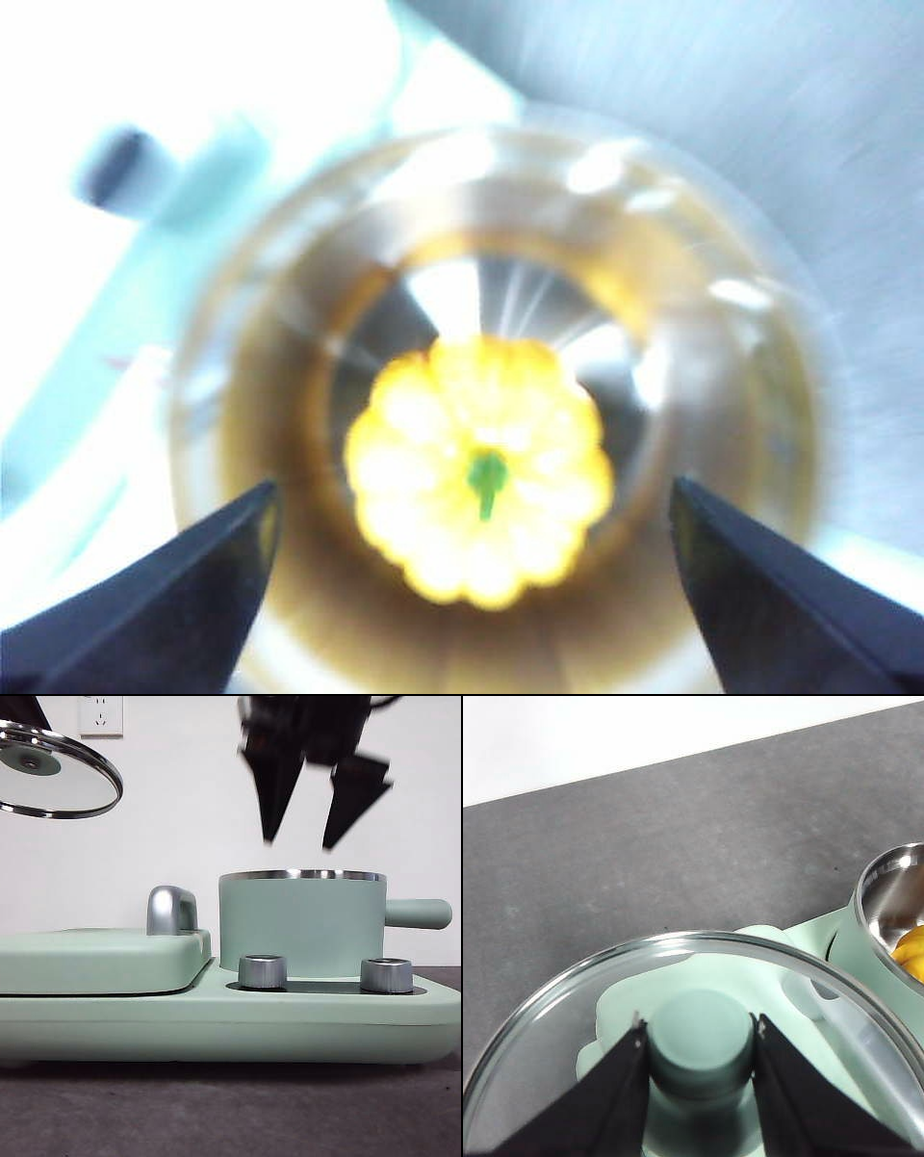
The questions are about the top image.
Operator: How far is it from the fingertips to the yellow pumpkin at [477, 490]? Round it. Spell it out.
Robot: Two inches.
